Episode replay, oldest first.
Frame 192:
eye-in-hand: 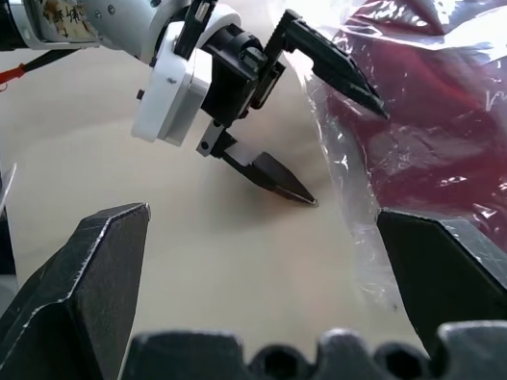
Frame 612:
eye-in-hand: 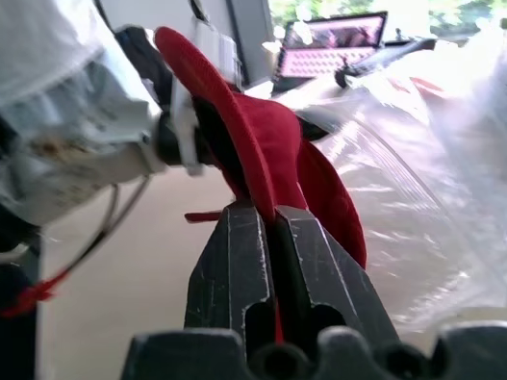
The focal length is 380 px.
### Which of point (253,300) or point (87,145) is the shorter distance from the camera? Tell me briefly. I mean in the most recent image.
Comparing point (253,300) and point (87,145), the smaller distance from the camera belongs to point (253,300).

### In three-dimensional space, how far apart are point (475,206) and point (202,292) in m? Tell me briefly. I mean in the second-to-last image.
Between point (475,206) and point (202,292), the distance is 0.158 metres.

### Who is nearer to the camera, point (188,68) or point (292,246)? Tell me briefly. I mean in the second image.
Of the two, point (188,68) and point (292,246), the one nearest the camera is point (292,246).

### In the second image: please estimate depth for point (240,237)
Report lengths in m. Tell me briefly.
Along the camera's viewing axis, point (240,237) is 0.077 metres out.

